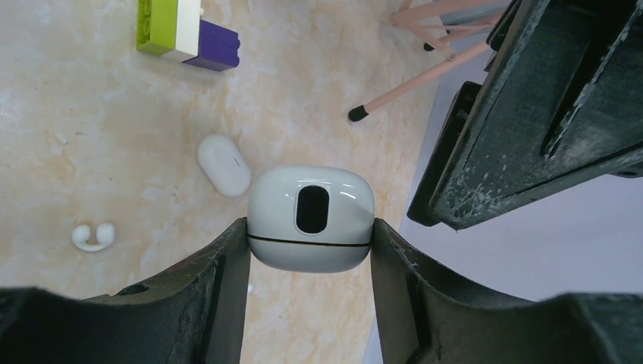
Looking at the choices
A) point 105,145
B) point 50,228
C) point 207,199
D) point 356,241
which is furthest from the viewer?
point 207,199

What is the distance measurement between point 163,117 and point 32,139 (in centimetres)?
9.3

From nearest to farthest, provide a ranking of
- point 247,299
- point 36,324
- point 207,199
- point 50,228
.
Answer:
point 36,324, point 50,228, point 207,199, point 247,299

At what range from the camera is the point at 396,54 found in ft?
1.873

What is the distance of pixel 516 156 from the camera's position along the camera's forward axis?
9.6 centimetres

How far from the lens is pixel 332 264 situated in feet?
0.433

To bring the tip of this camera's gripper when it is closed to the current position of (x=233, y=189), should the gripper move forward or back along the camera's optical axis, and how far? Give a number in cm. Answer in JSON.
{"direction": "forward", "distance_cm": 17.9}

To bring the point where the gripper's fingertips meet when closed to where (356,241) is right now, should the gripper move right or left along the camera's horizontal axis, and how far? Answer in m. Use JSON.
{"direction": "right", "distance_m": 0.018}

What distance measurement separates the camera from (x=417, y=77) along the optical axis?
432 millimetres

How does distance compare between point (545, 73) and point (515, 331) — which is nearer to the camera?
point (515, 331)

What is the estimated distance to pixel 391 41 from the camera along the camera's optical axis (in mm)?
556

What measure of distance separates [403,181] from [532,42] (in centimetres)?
54.8

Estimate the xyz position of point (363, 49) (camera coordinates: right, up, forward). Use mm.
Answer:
(64, 206, 500)

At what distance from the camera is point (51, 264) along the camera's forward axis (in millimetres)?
241

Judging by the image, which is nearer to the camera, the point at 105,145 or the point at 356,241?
the point at 356,241

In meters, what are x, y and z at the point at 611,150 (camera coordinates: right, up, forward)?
(0.083, 0.010, 0.092)

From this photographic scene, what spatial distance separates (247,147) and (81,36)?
0.556 ft

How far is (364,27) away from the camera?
0.495 meters

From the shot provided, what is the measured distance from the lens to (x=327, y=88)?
0.447 m

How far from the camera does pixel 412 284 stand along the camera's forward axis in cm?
8.6

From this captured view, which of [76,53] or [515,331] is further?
[76,53]

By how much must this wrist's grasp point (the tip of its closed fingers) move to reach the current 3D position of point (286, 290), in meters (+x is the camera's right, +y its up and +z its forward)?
(-0.041, -0.118, 0.278)

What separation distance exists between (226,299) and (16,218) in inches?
8.70

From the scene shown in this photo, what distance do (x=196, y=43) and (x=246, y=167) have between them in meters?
0.122

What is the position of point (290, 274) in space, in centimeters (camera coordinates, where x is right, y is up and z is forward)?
(-4.1, -11.7, 42.8)

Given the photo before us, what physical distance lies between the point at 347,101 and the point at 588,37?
397 millimetres

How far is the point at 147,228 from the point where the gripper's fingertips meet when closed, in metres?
0.208
